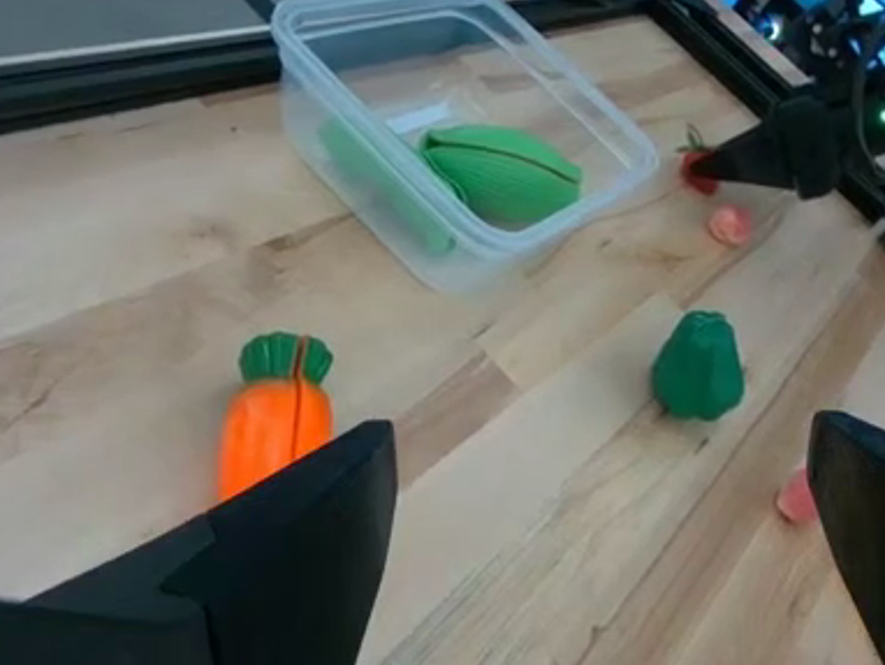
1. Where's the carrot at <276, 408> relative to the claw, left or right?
left
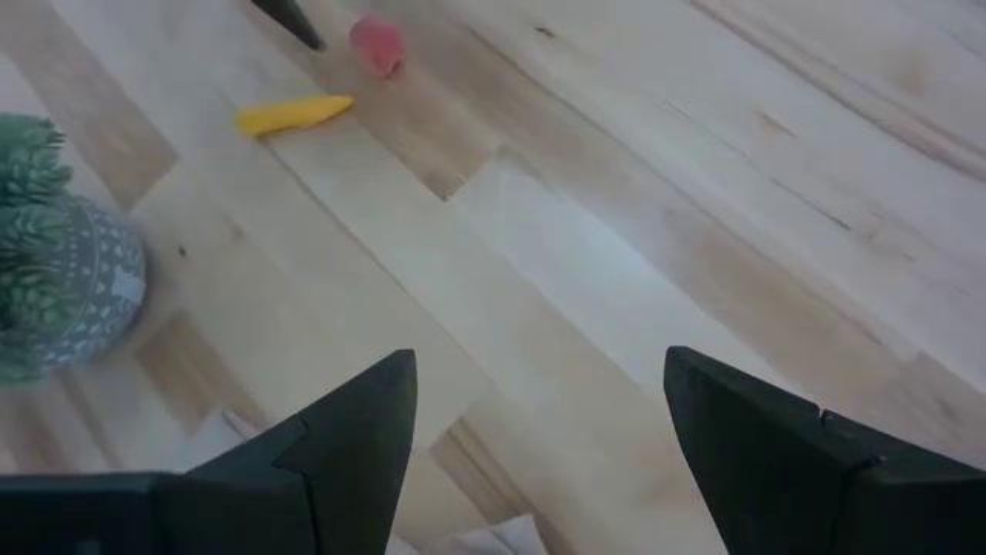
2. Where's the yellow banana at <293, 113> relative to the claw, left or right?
left
